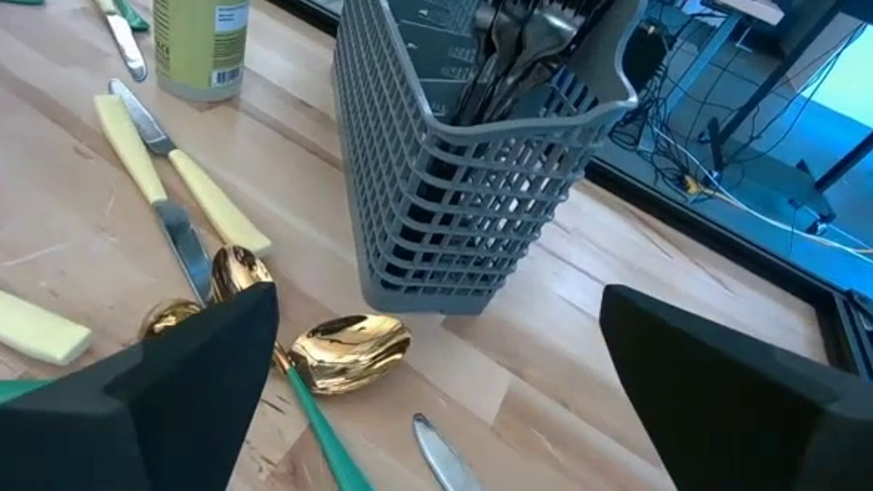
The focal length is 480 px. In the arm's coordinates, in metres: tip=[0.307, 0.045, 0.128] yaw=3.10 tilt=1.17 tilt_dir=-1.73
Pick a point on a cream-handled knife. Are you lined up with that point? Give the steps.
Cream-handled knife: pixel (54, 340)
Going straight down, the gripper lands: below the image
Gap right in the image ≈ -0.132 m
Gap up in the image ≈ 0.050 m
Image right, in the arm's axes = (cos(yaw), sin(yaw)) = (cos(3.10), sin(3.10)) = (-0.999, 0.042)
Image up, in the arm's axes = (-sin(yaw), cos(yaw)) = (-0.042, -0.999)
Move = gap right × image right + gap up × image up = -0.132 × (-0.999, 0.042) + 0.050 × (-0.042, -0.999) = (0.130, -0.055) m
Goal = tip + move = (0.307, 0.045) + (0.130, -0.055) = (0.437, -0.010) m
Length of the move = √(0.130² + (-0.055)²) = 0.141 m
Lined up (within 0.02 m)? 0.141 ≥ 0.02, so no
